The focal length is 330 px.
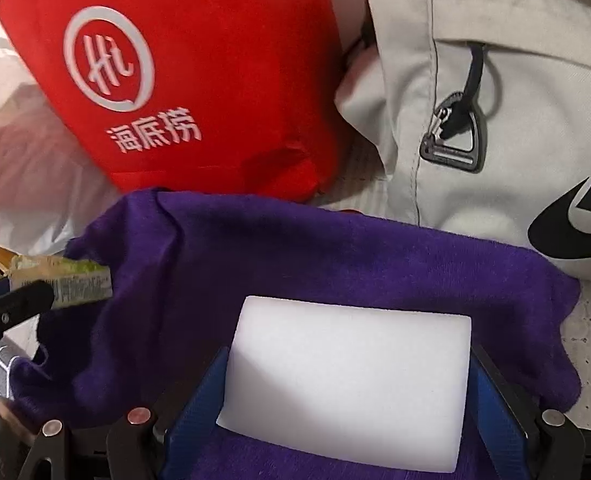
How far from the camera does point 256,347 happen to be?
107 mm

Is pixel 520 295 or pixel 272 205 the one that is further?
pixel 272 205

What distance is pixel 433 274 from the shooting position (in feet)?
0.544

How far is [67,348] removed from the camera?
0.217 meters

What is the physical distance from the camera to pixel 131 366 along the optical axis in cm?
20.6

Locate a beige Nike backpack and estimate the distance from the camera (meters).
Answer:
(583,108), 0.097 meters

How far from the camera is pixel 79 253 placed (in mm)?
248

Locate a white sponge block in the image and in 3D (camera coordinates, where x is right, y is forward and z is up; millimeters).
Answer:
(348,387), at (15, 91, -44)

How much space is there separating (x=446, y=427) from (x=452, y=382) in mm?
14

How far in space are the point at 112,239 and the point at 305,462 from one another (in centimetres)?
23.8

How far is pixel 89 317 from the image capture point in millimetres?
244

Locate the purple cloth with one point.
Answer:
(340, 260)

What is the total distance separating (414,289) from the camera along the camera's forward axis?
0.172m

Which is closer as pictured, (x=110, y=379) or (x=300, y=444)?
(x=300, y=444)

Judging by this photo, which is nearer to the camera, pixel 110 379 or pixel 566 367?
pixel 566 367

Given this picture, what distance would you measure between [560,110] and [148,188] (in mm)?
292

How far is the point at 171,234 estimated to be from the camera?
10.33 inches

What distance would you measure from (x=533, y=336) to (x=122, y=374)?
25.7 cm

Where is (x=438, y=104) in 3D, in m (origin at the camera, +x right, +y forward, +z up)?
(0.069, 0.146, 0.069)

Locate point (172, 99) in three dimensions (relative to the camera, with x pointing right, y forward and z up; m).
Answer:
(-0.079, 0.187, 0.088)

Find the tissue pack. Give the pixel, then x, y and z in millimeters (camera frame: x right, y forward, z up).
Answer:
(69, 281), at (-146, 176, -23)
